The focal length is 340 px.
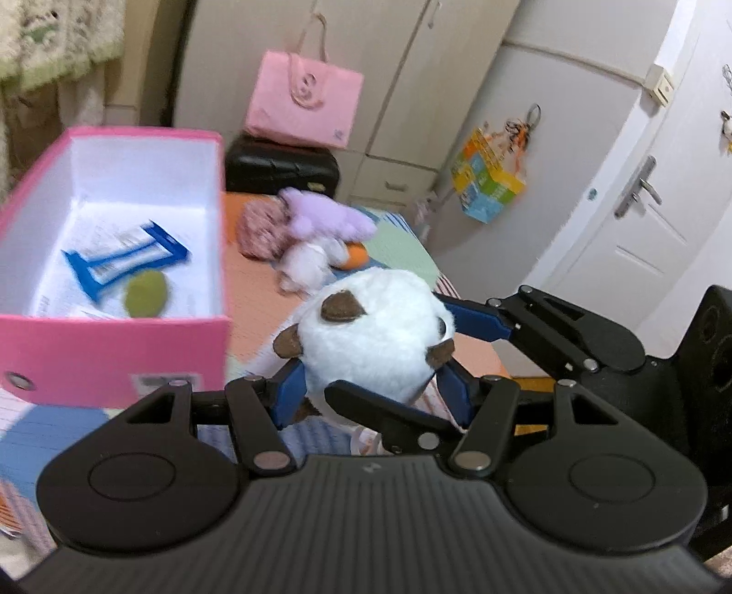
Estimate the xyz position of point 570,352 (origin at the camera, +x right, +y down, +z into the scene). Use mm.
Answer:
(101, 29, 147)

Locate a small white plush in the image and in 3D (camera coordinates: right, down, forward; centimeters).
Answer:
[307,267], at (-5.9, -2.9, 33.7)

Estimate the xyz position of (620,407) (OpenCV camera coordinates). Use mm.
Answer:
(115, 52, 118)

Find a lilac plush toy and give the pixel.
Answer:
[329,219]

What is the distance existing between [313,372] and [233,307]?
0.692 feet

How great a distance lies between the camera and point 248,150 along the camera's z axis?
34.10 inches

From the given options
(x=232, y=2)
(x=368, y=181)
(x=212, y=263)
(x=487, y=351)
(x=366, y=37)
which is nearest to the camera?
(x=212, y=263)

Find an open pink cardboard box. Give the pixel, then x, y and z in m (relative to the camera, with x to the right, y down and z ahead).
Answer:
(114, 352), at (-0.143, 0.033, 0.154)

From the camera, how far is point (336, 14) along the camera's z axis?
0.758m

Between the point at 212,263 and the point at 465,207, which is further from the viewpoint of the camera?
the point at 465,207

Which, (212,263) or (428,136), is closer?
(212,263)

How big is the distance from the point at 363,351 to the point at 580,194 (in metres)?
0.869

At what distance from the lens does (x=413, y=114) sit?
1.101 m

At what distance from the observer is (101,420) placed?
7.31 inches

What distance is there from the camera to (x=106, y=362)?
0.516 ft

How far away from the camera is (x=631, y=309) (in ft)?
3.732

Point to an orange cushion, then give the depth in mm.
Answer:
(357, 255), 398 mm

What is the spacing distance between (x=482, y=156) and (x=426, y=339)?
0.994 metres

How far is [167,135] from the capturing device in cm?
31.2

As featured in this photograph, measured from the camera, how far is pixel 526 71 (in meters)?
0.885

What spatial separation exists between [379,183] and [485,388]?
127.5 cm
